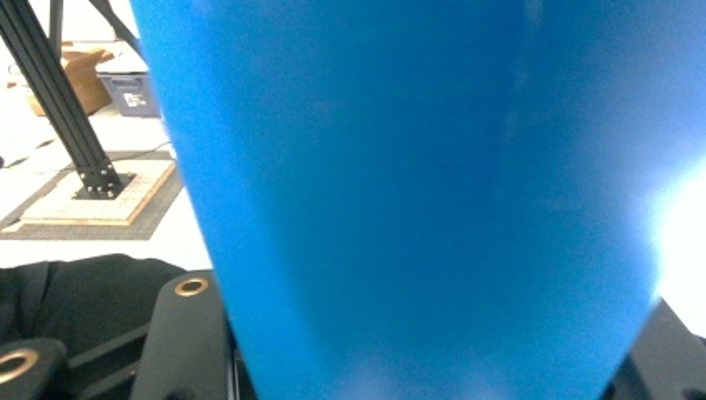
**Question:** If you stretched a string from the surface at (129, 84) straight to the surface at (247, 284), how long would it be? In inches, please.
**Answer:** 114.5 in

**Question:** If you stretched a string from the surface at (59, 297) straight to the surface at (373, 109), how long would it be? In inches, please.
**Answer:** 15.3 in

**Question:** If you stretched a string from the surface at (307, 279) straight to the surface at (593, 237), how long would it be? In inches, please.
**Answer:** 1.5 in

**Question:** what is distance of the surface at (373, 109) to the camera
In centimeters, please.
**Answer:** 4.0 cm

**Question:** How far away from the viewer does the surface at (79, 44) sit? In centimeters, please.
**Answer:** 273.3 cm

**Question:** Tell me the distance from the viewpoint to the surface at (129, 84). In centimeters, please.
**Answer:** 242.3 cm

